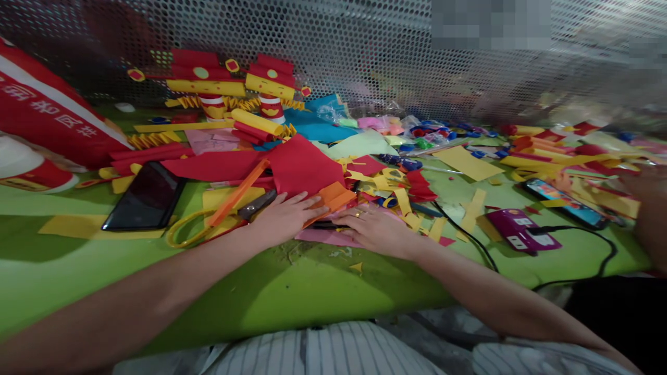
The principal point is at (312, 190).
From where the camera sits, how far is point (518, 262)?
0.927ft

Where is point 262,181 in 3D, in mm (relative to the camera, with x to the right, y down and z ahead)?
(-97, -23, 316)

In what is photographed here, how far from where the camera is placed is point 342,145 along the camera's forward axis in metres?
0.388

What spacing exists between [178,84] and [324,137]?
0.340 metres

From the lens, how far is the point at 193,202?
28.2 centimetres

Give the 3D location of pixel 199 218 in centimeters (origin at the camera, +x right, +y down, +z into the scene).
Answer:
(-18.3, 6.0, 26.5)

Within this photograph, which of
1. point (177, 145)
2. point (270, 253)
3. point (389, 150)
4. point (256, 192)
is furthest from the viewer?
point (389, 150)

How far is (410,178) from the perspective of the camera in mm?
372

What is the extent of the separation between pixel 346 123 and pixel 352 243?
0.399 metres

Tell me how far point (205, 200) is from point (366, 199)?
0.972ft

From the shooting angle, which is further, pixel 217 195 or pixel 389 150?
pixel 389 150

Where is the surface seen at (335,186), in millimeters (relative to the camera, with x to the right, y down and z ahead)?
(44, -11, 324)

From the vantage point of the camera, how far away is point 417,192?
319mm

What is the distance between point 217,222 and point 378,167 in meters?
0.354

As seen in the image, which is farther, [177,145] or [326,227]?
[177,145]

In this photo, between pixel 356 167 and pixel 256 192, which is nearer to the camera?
pixel 256 192

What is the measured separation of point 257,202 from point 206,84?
1.170ft

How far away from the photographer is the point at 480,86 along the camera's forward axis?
0.575 meters

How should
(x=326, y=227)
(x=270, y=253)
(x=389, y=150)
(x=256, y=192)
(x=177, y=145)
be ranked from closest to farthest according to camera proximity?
(x=270, y=253) < (x=326, y=227) < (x=256, y=192) < (x=177, y=145) < (x=389, y=150)

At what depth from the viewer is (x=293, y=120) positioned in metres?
0.465

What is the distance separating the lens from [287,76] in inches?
14.87

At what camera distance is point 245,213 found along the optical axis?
0.270 meters

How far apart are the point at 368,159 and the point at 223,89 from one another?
387mm
